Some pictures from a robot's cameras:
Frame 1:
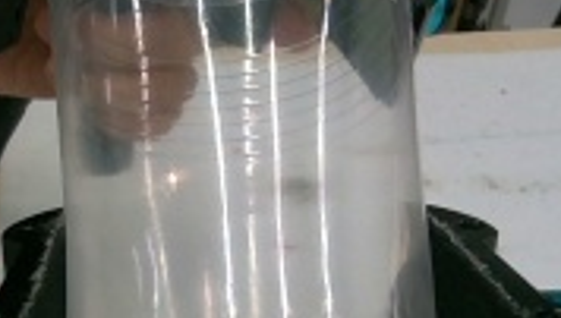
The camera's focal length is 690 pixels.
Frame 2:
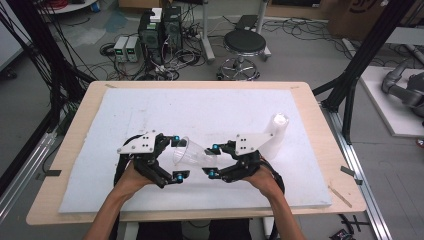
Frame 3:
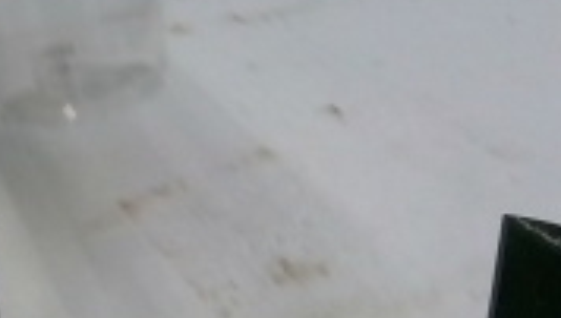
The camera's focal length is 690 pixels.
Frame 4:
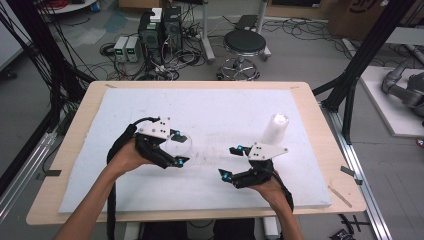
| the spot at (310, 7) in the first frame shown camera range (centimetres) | 9 |
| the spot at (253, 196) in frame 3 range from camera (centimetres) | 28 |
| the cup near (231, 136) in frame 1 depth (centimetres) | 8 |
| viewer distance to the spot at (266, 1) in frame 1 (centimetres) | 9 |
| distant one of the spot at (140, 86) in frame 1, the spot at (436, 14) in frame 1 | spot at (436, 14) in frame 1 |
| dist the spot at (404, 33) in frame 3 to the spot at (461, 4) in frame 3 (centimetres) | 6 |
